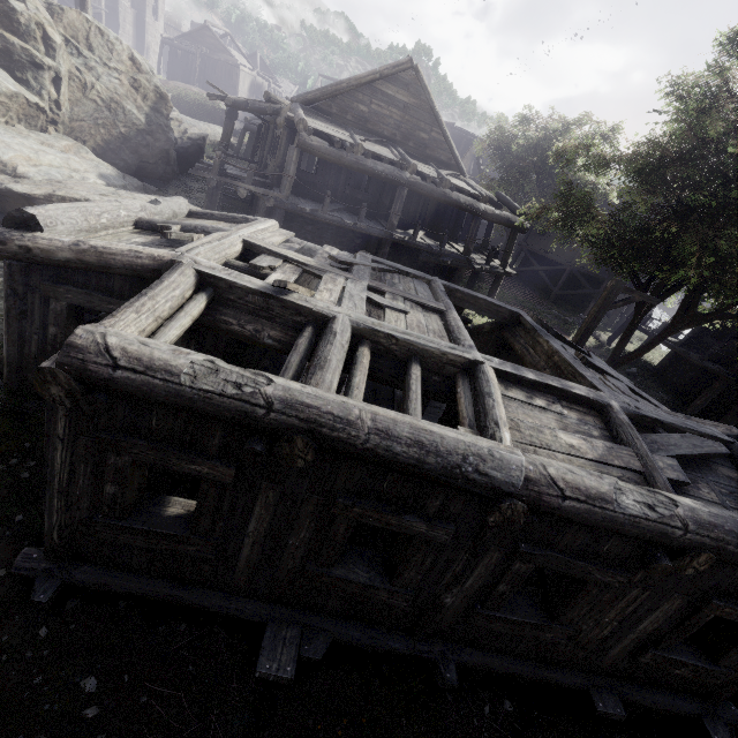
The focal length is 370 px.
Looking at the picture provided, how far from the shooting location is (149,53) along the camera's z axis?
58.0 meters

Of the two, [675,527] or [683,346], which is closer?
[675,527]

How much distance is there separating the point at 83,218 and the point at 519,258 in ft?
140

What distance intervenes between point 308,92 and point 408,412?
15431 mm

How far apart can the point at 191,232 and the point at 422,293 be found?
190 inches

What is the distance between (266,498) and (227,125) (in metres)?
19.8

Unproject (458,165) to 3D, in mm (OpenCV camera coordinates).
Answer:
(4284, -9756, 17688)

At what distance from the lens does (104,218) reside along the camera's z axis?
618 centimetres

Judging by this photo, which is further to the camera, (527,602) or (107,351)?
(527,602)

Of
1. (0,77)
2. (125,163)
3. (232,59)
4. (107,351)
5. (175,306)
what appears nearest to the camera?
(107,351)

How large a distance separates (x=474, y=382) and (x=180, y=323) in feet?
12.9

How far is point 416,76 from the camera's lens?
15289 millimetres

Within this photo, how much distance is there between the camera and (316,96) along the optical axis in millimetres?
14586

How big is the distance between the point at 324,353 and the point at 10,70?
52.9ft

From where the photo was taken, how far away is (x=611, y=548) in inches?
159

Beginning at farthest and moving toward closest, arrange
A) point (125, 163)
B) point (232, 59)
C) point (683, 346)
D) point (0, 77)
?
point (232, 59), point (683, 346), point (125, 163), point (0, 77)

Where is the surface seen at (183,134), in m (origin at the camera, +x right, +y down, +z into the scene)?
(-11.26, -14.28, 22.45)

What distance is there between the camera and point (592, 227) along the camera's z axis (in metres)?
14.7

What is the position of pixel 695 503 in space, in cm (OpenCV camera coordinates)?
(357, 147, 404)

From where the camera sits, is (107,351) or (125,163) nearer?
(107,351)

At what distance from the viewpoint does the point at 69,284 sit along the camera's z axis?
17.2 feet

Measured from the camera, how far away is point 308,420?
340 centimetres

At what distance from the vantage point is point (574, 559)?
160 inches
